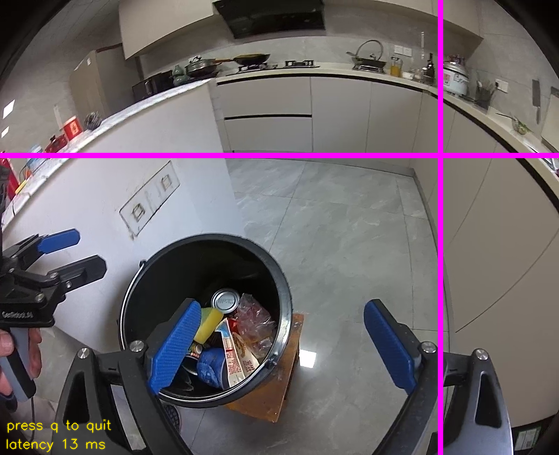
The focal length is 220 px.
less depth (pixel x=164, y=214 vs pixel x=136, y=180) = Pixel x=136, y=180.
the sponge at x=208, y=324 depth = 12.1 inches.
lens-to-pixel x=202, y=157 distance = 22.5 inches.
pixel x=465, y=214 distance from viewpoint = 27.5 inches.
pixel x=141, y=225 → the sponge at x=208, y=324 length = 10.8 inches.
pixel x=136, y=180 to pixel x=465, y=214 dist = 46.5 inches.
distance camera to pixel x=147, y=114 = 13.0 inches.
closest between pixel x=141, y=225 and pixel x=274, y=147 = Pixel x=141, y=225.
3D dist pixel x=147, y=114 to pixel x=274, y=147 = 61.0 inches.
